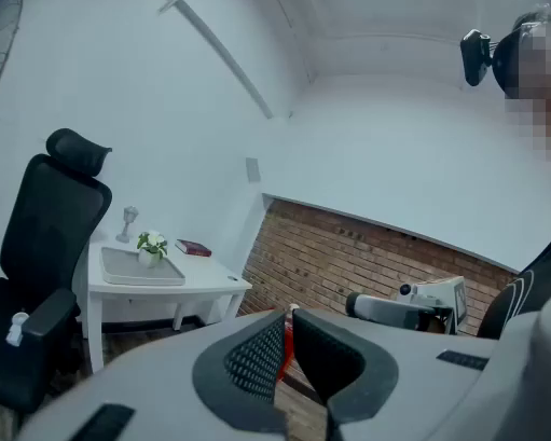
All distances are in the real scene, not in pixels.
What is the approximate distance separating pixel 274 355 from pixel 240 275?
4.969ft

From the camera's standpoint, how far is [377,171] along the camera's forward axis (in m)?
1.038

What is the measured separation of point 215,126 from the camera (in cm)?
108.9

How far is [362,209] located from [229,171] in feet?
3.492

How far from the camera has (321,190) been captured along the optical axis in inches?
47.97

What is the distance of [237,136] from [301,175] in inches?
24.44

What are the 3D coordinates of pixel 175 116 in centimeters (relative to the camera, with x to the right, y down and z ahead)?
(-63.0, -65.1, 85.2)

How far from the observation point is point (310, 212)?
4.413ft

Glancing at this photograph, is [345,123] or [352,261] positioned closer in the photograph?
[352,261]

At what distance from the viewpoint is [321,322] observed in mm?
77

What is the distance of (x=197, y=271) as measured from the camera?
31.93 inches

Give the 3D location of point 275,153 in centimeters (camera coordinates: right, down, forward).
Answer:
(-0.4, -67.8, 159.3)

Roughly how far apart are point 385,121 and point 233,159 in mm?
1323

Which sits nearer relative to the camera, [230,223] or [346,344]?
[346,344]

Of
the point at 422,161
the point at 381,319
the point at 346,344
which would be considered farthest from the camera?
the point at 422,161

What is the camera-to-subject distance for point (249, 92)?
1.205 metres

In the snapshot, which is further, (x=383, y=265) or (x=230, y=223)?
(x=230, y=223)

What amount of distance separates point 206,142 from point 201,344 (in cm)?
127.7

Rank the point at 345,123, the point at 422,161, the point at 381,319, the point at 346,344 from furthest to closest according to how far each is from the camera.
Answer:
the point at 345,123, the point at 422,161, the point at 381,319, the point at 346,344

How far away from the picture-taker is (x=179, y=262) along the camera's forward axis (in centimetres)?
81.2

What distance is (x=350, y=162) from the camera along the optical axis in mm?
1159

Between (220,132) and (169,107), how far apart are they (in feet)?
1.334

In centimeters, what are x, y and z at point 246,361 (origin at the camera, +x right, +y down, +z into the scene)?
(-1.5, 6.7, 6.2)
